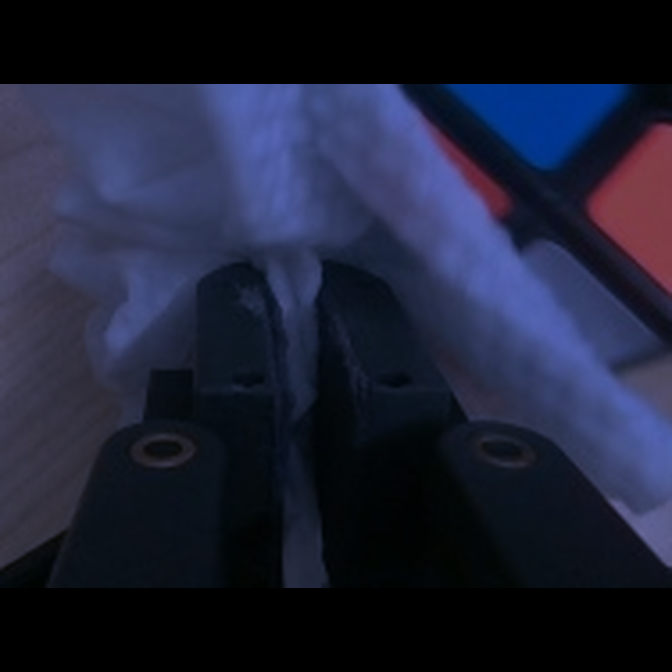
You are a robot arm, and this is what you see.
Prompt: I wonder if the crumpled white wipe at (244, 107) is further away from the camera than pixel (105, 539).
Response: Yes.

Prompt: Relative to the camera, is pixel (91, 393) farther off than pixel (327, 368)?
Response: Yes.

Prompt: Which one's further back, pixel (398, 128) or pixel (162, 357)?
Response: In terms of distance to the camera, between pixel (398, 128) and pixel (162, 357) the larger belongs to pixel (162, 357).

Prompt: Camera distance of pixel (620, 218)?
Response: Relative to the camera, pixel (620, 218) sits at a depth of 0.078 metres.

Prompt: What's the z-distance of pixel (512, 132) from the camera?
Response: Pixel (512, 132) appears at a camera distance of 0.078 metres.

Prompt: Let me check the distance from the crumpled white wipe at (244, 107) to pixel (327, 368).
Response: The segment joining the crumpled white wipe at (244, 107) and pixel (327, 368) has a length of 0.028 metres.

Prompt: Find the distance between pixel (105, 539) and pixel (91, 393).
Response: A straight line from pixel (105, 539) to pixel (91, 393) would be 0.063 metres long.

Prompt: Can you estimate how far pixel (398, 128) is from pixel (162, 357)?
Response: The segment joining pixel (162, 357) and pixel (398, 128) has a length of 0.040 metres.

